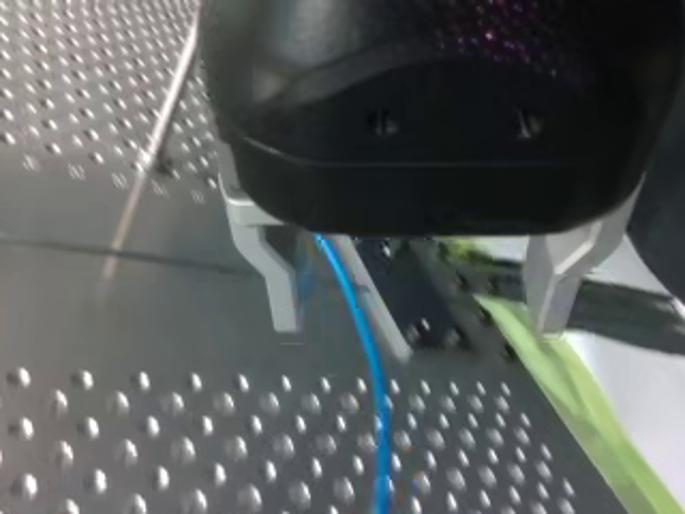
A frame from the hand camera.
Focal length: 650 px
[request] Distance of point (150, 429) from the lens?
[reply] around 9.0 in
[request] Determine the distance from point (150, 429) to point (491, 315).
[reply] around 9.6 in
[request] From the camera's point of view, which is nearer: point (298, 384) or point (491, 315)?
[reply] point (298, 384)
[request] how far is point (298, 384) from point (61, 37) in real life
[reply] around 10.9 in
